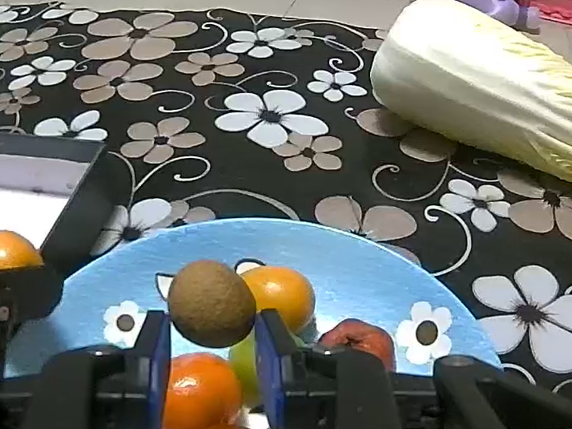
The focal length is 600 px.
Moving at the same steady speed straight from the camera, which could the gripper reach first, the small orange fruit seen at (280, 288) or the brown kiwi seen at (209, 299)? the brown kiwi
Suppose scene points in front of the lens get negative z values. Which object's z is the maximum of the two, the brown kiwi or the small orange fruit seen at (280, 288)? the brown kiwi
